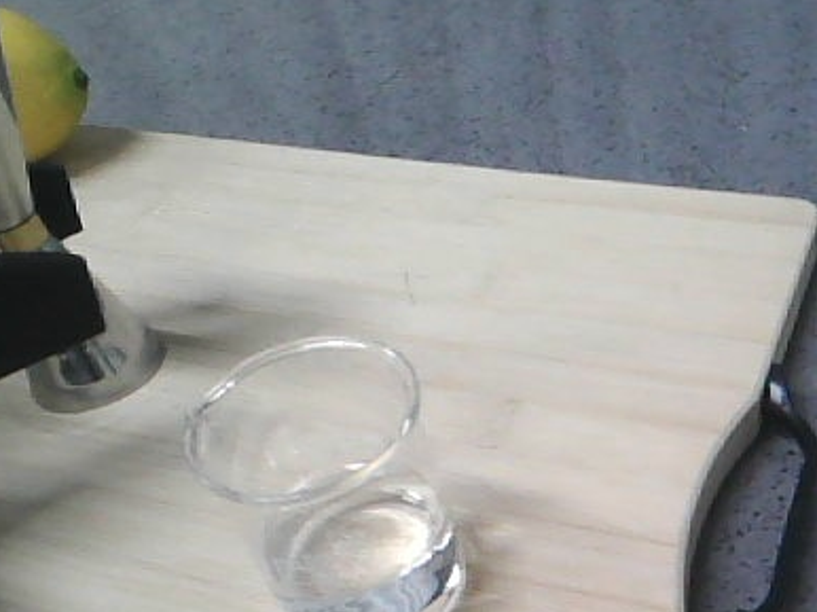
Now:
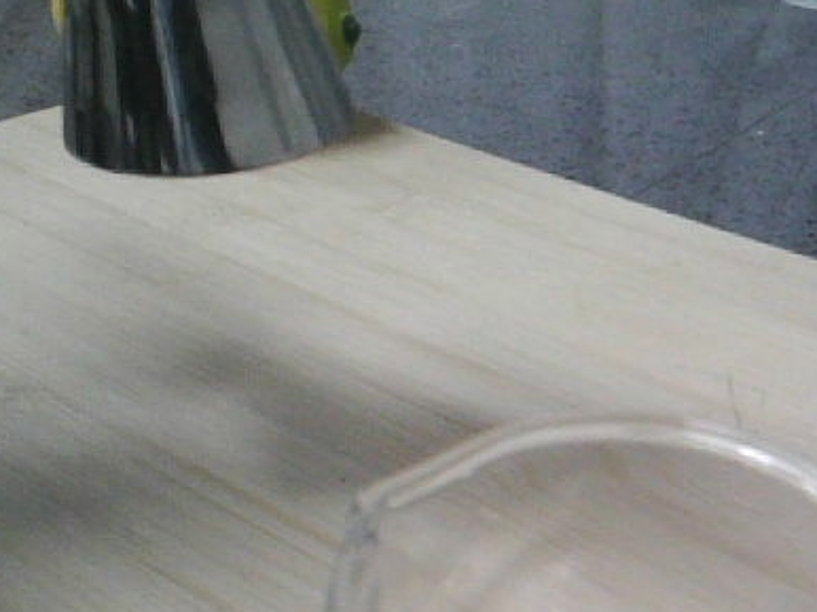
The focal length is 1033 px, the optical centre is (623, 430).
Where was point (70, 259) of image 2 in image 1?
out of view
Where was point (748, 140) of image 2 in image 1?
[424, 55]
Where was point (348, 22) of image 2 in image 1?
[77, 73]
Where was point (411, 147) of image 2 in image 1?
[157, 148]
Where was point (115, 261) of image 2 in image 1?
out of view
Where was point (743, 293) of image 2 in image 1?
[413, 206]
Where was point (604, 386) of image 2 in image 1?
[326, 301]
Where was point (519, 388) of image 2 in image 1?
[273, 318]
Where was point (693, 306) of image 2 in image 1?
[379, 226]
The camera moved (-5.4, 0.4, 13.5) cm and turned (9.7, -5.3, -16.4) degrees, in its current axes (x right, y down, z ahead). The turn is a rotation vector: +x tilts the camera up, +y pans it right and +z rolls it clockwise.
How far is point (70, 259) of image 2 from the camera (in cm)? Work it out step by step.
Match in image 1: out of view, so can't triangulate
Depth ~ 24.6 cm
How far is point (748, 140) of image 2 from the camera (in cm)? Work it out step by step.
Match in image 1: (424, 55)
Lens distortion: small
Without the rotation = (424, 55) rotated by (-9.7, 5.3, 16.4) degrees = (611, 219)
Parallax in x = 611 - 748 = -137 px
Pixels from centre = 611 - 623 = -12 px
Depth = (focal length * move right - pixels from centre * move ahead) / parallax = (1033 * (-5.4) - (-12) * 13.5) / (-137) = (-5578.2 - (-162)) / (-137) = -5416.2 / (-137) = 39.5 cm
